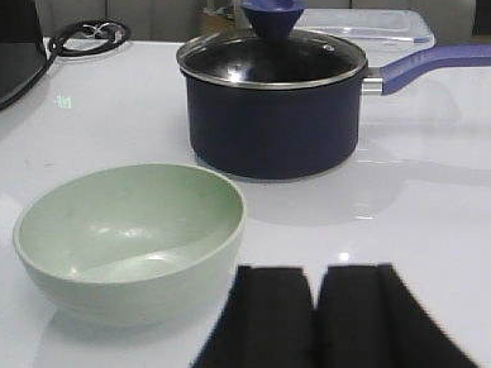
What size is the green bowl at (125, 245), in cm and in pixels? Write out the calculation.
True size ≈ 12.6 cm
Edge pixels: (14, 245), (238, 245)
Apparent size = 238 - 14 = 224 px
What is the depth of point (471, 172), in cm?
56.1
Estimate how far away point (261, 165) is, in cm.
53.1
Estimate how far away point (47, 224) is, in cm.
40.8
